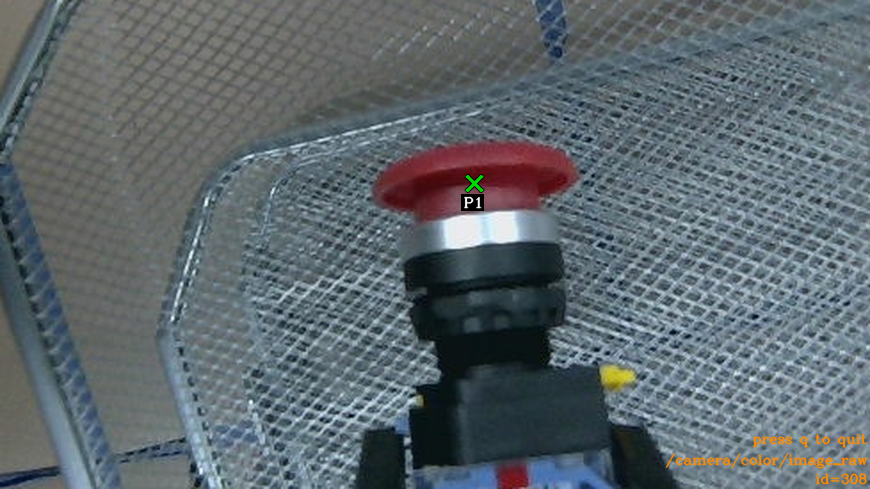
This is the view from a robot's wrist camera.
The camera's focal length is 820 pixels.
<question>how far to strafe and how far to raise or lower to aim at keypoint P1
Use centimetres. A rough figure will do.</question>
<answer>Left 1 centimetre and up 6 centimetres</answer>
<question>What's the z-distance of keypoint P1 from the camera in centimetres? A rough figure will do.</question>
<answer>Approximately 15 centimetres</answer>
